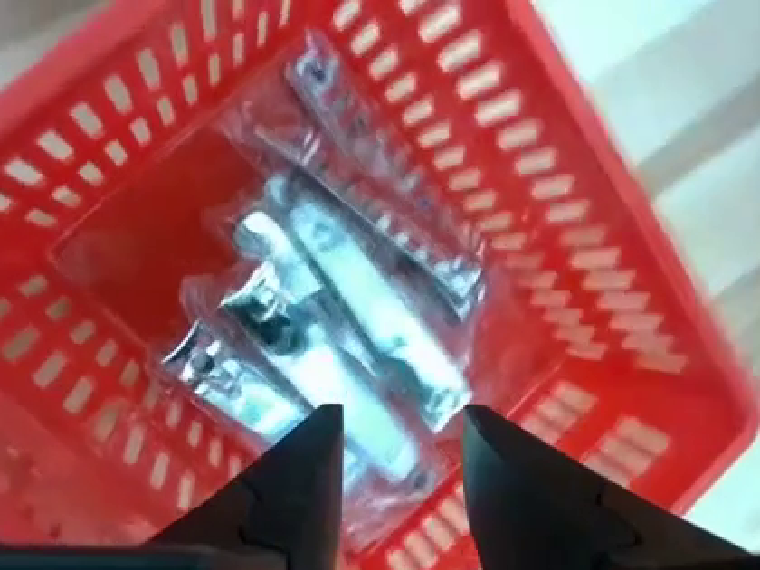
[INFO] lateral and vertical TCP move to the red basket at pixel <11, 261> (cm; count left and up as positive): [7.9, 2.7]
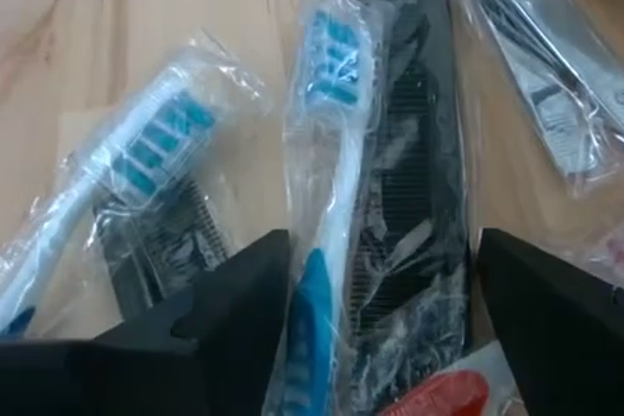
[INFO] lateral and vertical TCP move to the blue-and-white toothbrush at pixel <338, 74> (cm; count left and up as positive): [1.3, 3.9]
